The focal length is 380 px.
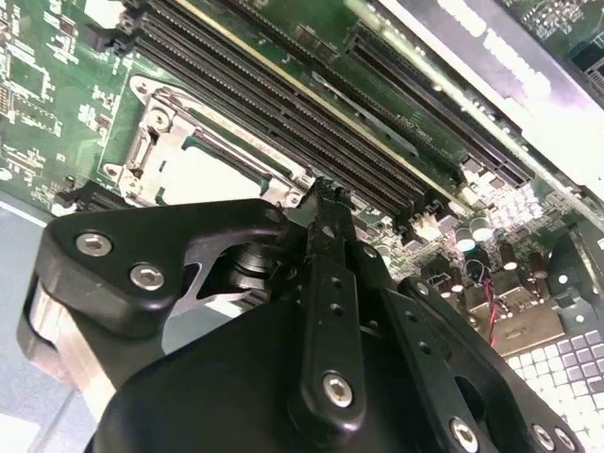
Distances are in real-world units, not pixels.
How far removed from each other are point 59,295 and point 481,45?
87mm

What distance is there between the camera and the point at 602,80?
0.120 metres

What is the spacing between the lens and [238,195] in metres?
0.179

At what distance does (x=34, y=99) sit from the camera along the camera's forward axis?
16.9 cm

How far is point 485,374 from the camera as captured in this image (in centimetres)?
9.1

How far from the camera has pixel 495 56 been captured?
0.063 metres

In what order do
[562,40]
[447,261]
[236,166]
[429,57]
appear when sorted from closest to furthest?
1. [429,57]
2. [562,40]
3. [236,166]
4. [447,261]

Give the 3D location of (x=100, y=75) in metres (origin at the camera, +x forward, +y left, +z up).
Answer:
(0.155, 0.084, 0.062)

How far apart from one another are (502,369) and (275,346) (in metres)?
0.059

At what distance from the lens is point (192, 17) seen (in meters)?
0.129

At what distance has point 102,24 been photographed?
0.122 m

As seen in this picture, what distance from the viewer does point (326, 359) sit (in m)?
0.067

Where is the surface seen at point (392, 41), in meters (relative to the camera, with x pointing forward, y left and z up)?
(0.064, -0.016, 0.032)

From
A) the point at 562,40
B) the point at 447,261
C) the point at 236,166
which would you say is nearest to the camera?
the point at 562,40

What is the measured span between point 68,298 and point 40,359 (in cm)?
2.2

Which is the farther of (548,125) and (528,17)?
(528,17)

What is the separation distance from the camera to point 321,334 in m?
0.072

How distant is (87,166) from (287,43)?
0.127 metres

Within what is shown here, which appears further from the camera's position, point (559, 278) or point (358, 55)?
point (559, 278)

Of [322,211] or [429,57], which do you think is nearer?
[429,57]

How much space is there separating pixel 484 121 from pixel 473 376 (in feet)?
0.205

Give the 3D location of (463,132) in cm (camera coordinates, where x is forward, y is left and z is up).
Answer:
(13.6, -6.0, 3.4)

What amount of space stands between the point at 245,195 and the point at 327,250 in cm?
8.0
